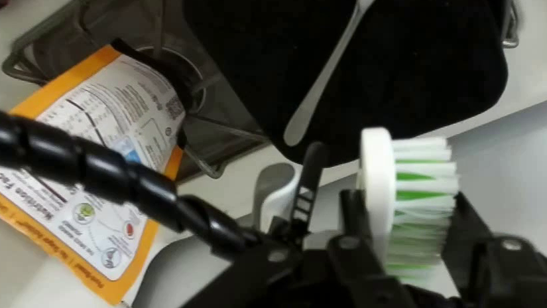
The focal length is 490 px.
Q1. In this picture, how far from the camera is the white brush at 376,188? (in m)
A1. around 0.152m

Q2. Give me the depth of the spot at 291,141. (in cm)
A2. around 35.8cm

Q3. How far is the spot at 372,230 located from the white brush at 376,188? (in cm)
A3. around 1.4cm

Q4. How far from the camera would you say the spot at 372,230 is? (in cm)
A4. around 15.4cm

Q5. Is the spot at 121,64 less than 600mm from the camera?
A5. yes

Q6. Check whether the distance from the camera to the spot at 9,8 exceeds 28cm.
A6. yes

